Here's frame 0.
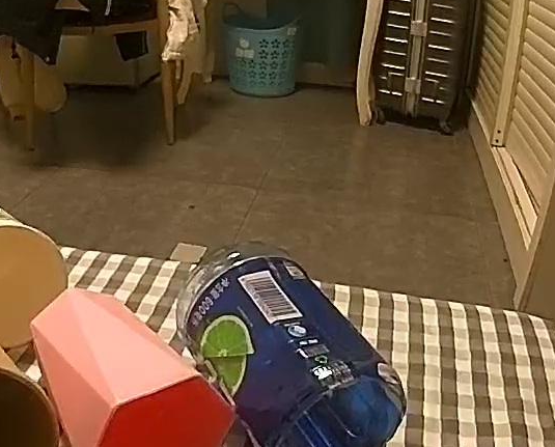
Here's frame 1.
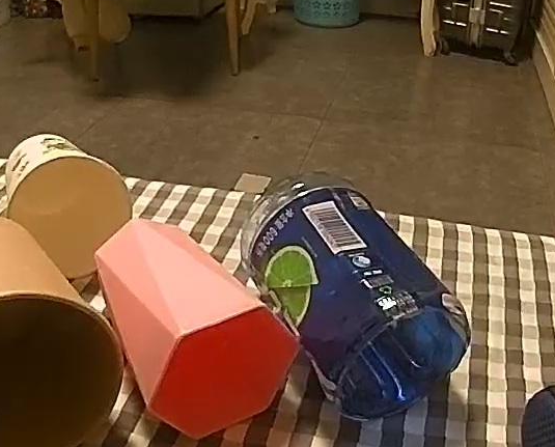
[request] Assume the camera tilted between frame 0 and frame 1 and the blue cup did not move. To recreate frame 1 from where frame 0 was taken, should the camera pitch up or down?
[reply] down
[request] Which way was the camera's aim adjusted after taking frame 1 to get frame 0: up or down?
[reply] up
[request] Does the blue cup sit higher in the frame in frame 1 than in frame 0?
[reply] yes
